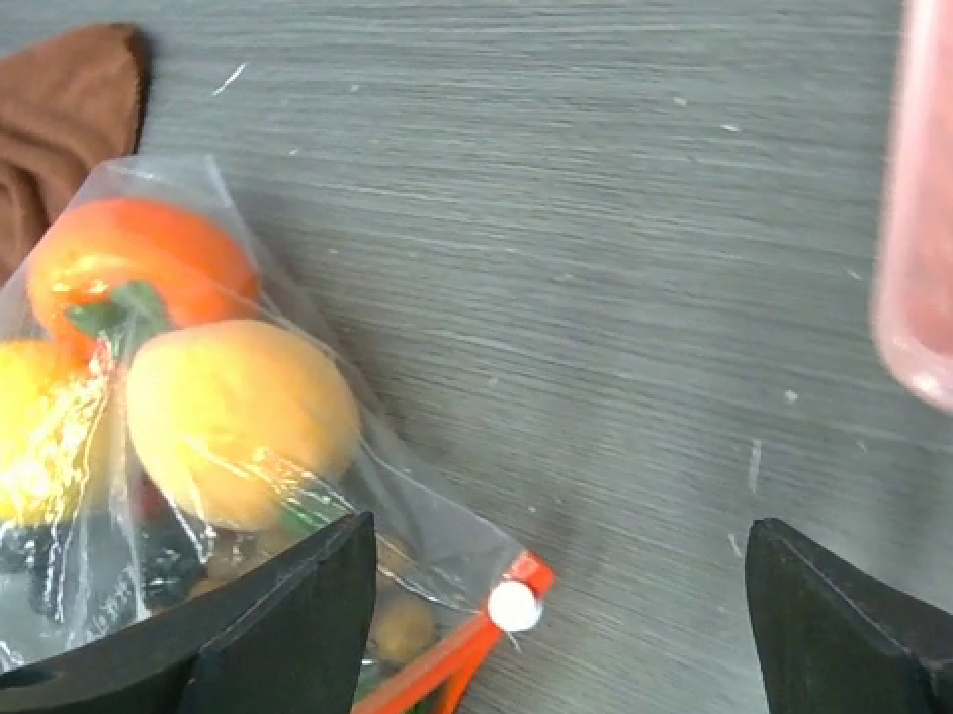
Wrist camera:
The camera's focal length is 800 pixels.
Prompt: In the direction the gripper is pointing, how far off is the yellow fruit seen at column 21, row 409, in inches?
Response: Roughly 5.0 in.

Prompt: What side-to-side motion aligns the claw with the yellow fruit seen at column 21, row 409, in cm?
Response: Probably 21.6 cm left.

